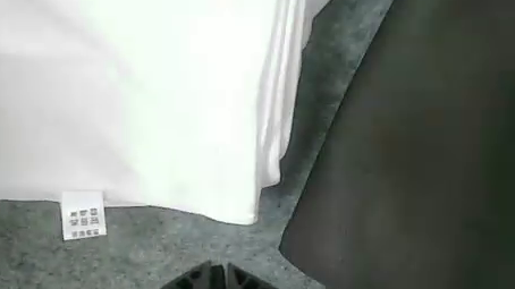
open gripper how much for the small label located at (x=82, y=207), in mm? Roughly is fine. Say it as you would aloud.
seventeen millimetres

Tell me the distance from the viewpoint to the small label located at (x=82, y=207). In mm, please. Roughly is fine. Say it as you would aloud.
two hundred one millimetres

